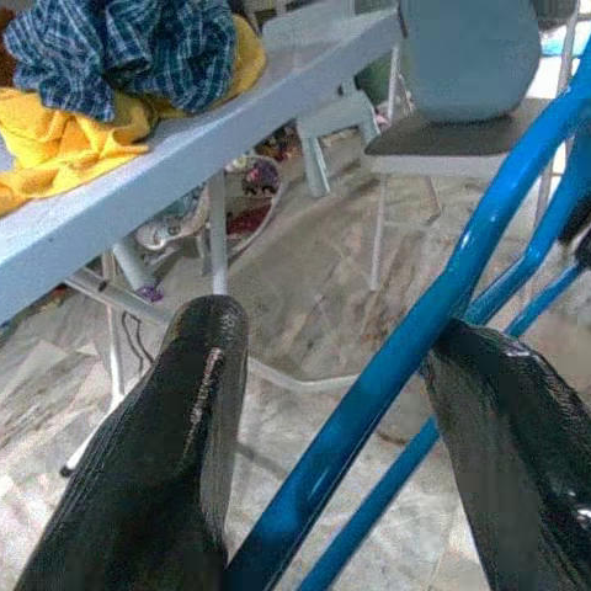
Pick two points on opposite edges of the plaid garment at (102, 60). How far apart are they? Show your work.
Physical span ≈ 23.3 cm
Endpoints: (17, 60), (233, 60)
Span in the image = 233 - 17 = 216 px
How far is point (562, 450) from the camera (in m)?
0.061
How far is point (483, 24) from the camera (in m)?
1.042
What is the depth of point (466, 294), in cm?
9.6
